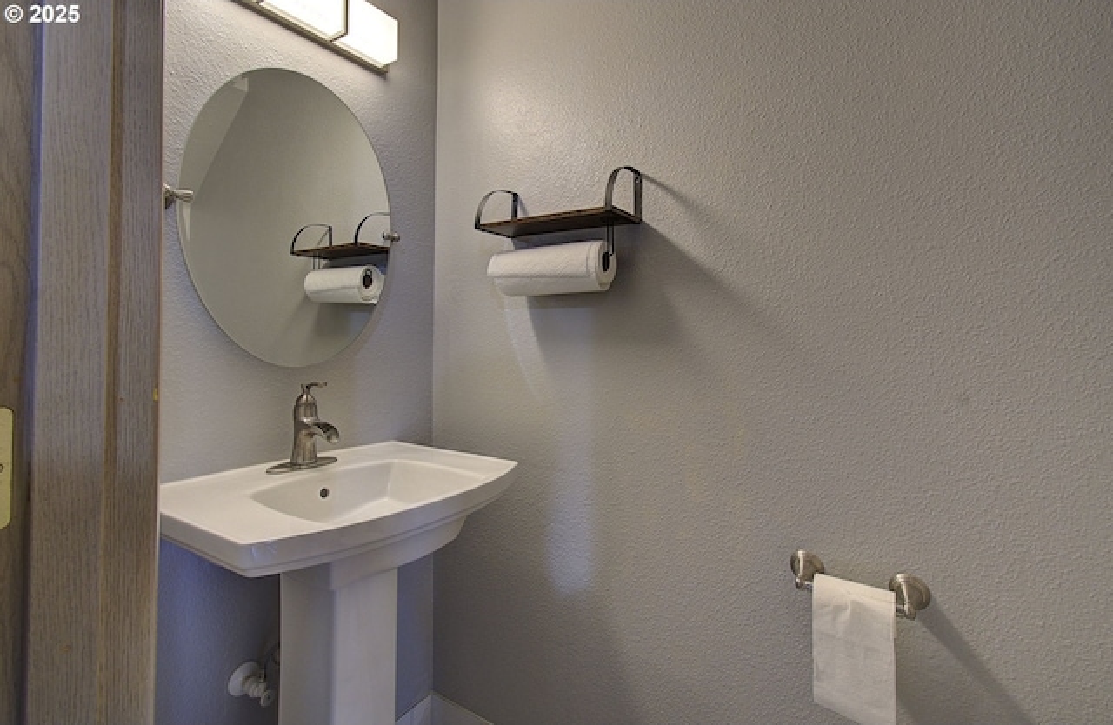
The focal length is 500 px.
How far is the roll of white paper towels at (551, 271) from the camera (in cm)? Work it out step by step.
Endpoints: (486, 273), (616, 264)
True span ≈ 30.4 cm
Span in pixels = √((616 - 486)² + (273 - 264)²) = 130 px
Distance = focal length × true span / span in pixels = 500 × 30.4 / 130 = 116.9 cm
